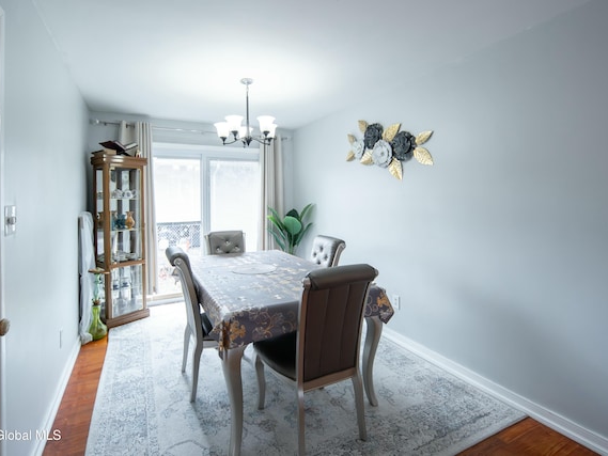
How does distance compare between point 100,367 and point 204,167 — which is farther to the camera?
point 204,167

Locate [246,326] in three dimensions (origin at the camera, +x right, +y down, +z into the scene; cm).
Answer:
(-29, 49, 170)

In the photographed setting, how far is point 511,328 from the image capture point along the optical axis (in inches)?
90.2

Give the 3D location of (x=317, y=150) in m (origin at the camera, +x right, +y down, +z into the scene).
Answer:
(0.18, -1.01, 4.44)

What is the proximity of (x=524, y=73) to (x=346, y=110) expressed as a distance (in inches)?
75.8

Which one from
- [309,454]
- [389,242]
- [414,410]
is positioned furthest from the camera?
[389,242]

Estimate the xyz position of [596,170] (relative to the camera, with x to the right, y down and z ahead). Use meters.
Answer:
(1.56, -0.31, 1.87)

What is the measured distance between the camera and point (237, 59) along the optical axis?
2.51 meters

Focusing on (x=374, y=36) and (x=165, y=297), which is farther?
(x=165, y=297)

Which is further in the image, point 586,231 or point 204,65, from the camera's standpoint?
point 204,65

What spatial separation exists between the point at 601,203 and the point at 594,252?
0.27 meters

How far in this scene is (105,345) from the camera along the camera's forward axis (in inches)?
120

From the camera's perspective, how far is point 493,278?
94.4 inches

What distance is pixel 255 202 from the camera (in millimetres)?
4946

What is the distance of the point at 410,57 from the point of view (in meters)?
2.53

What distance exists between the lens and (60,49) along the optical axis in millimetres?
2309

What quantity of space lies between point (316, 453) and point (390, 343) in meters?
1.63

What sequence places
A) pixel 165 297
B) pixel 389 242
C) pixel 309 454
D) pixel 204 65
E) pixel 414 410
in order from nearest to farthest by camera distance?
pixel 309 454 → pixel 414 410 → pixel 204 65 → pixel 389 242 → pixel 165 297

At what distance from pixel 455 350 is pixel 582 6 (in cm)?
231

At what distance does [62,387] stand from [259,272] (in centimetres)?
155

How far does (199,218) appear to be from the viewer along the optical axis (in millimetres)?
4665

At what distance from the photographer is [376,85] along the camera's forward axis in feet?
10.3

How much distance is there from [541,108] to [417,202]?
1.10 m
